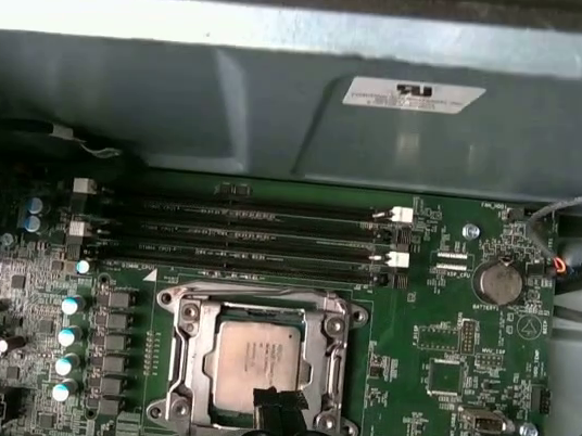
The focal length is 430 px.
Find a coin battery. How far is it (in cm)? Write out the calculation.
Position in the image: (502, 283)
Endpoints: (473, 284), (523, 284)
Size in the image = 523 − 473 = 50 px
Actual size ≈ 2.3 cm
Distance = focal length × actual size ÷ size in the image = 430 × 2.3 ÷ 50 = 19.8 cm
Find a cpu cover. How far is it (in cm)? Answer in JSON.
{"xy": [190, 350], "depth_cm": 20.5}
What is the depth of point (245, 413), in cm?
20.6
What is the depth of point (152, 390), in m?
0.210
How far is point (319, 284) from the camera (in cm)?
21.0
